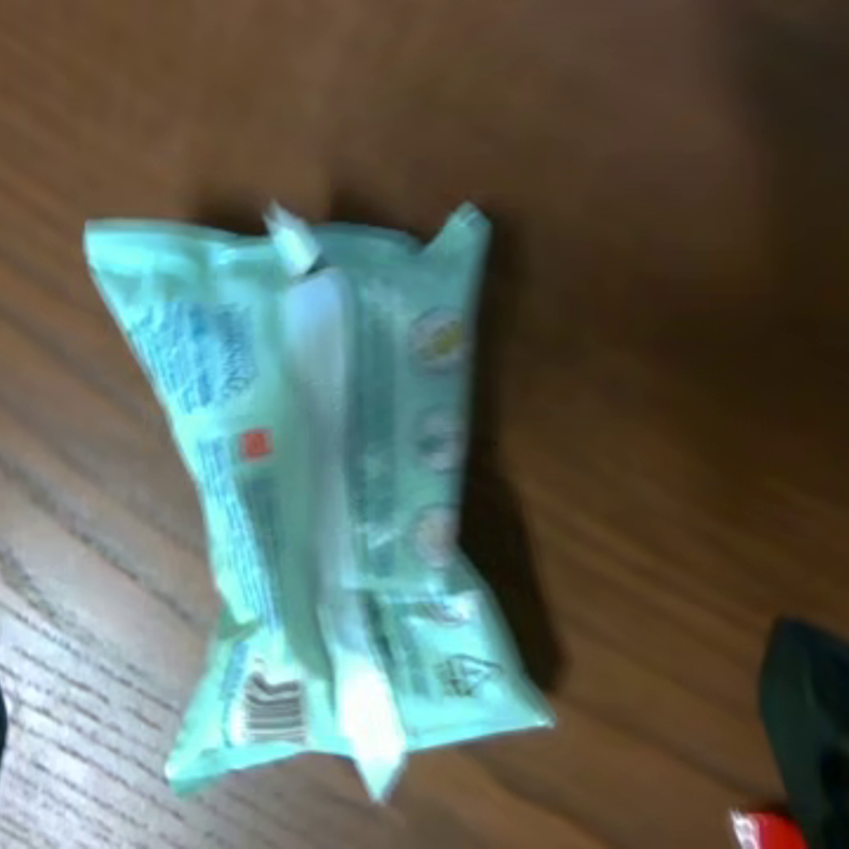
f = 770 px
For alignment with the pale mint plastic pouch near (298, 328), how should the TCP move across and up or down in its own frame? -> To center the pale mint plastic pouch near (298, 328) on the tool axis, the gripper moves 0.013 m to the left and 0.025 m up.
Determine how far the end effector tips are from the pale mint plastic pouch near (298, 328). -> Measured at the fingertips, my distance to the pale mint plastic pouch near (298, 328) is 0.077 m.
